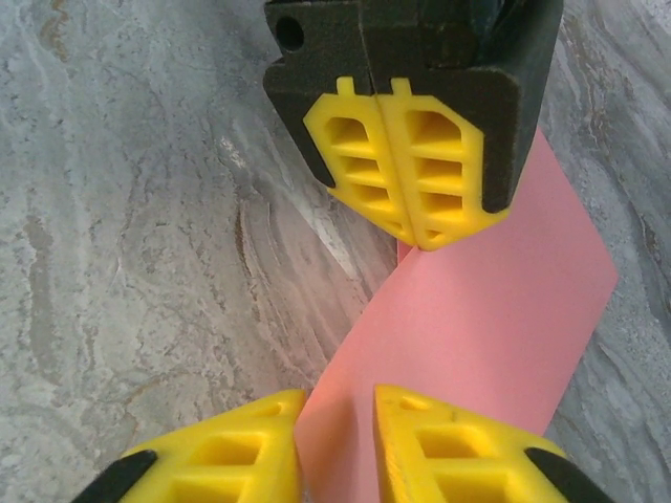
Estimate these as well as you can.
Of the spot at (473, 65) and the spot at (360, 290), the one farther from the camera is the spot at (360, 290).
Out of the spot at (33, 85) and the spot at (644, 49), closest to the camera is the spot at (33, 85).
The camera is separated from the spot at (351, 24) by 68 mm.
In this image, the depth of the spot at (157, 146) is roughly 138 mm.
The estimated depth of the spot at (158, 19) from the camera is 158 mm.
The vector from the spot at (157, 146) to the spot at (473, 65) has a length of 112 mm.
